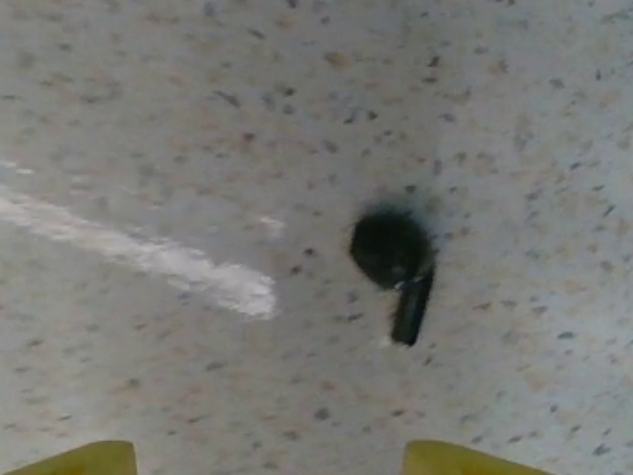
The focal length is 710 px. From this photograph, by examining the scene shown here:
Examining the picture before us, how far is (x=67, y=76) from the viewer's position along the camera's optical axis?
138 millimetres

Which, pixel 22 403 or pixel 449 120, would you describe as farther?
pixel 22 403

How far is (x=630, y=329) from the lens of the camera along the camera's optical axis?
16.2cm

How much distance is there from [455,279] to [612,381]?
46mm

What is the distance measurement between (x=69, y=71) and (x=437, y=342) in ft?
0.327

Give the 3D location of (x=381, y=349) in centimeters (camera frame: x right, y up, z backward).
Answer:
(1.5, -2.6, -16.6)

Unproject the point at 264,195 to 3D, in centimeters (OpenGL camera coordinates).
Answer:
(-1.1, 0.9, -14.9)

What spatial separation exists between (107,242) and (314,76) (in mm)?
59

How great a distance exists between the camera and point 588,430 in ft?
0.573

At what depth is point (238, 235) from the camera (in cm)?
15.4

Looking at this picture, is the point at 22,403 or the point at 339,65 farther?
the point at 22,403

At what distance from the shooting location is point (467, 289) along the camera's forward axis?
0.158 meters

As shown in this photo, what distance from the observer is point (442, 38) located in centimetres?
13.5

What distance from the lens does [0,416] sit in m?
0.178

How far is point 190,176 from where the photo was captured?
0.148 meters

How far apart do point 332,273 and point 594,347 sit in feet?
0.201

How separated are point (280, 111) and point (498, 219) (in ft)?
0.167

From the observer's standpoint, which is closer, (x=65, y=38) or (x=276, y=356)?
(x=65, y=38)

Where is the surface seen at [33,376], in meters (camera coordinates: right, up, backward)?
(-0.071, -0.035, -0.172)

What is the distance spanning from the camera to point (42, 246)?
6.13 inches
